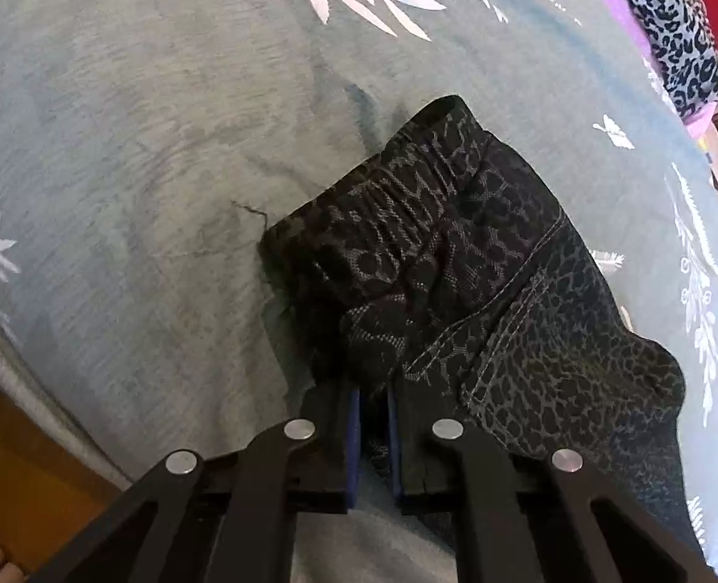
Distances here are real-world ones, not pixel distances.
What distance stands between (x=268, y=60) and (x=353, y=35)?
7.1cm

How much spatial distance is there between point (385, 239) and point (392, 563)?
0.170 meters

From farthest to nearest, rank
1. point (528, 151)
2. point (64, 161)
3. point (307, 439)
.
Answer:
point (528, 151), point (64, 161), point (307, 439)

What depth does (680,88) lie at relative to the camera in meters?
0.588

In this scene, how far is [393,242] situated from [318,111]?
112 millimetres

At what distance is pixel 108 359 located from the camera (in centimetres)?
13.5

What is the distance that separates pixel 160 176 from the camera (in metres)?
0.159

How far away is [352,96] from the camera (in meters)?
0.211

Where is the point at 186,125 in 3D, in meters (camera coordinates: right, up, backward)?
(-0.088, 0.082, -0.169)

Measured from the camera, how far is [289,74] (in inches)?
7.92

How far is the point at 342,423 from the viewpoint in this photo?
8.6 centimetres

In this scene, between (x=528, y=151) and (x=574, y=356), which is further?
(x=528, y=151)

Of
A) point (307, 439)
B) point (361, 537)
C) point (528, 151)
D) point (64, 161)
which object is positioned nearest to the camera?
point (307, 439)

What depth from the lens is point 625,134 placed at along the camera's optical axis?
37.6 cm

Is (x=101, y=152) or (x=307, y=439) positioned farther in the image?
(x=101, y=152)

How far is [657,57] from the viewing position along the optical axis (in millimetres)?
568

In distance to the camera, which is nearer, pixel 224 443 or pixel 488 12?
pixel 224 443

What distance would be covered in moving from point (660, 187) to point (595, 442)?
42.5 centimetres

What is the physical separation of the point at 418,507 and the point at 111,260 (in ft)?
0.487

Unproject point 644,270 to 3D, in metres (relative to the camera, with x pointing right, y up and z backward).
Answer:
(0.322, 0.017, -0.351)

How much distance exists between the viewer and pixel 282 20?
0.673 feet

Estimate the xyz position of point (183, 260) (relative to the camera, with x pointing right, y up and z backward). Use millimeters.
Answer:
(-77, 12, -156)

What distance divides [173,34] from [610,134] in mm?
450
